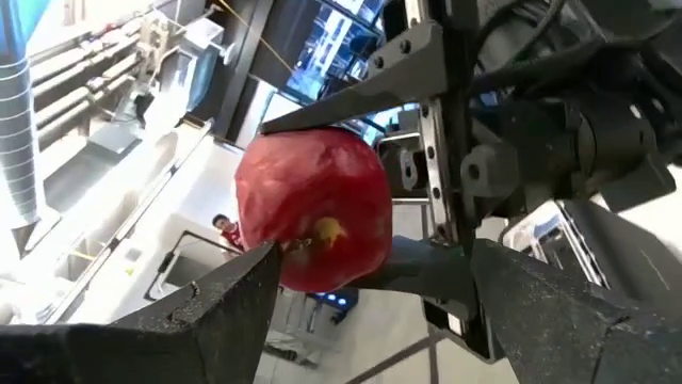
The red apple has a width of 53 mm.
